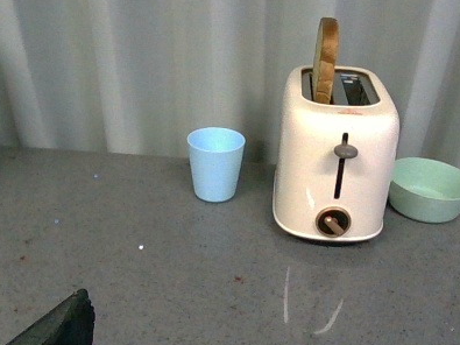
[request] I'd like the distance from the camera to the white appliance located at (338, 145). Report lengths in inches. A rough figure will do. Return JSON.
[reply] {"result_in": 19}
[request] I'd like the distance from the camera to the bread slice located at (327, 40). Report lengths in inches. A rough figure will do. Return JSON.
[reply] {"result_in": 20}
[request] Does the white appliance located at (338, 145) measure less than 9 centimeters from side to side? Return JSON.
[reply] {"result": false}
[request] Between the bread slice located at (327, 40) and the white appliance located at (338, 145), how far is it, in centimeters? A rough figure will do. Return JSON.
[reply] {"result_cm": 13}
